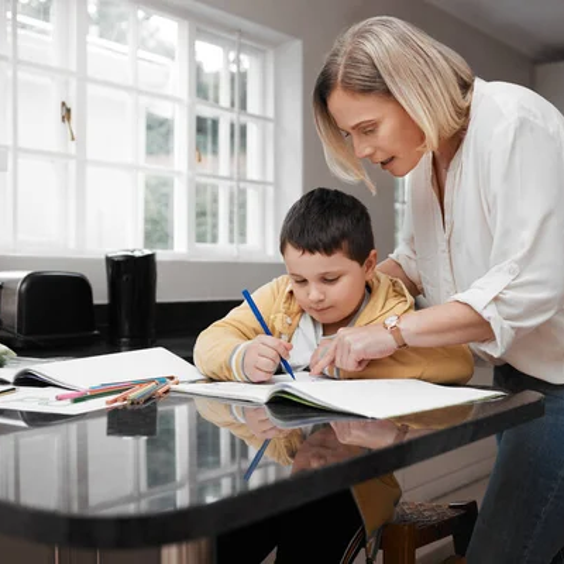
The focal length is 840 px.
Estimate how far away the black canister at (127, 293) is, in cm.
250.8
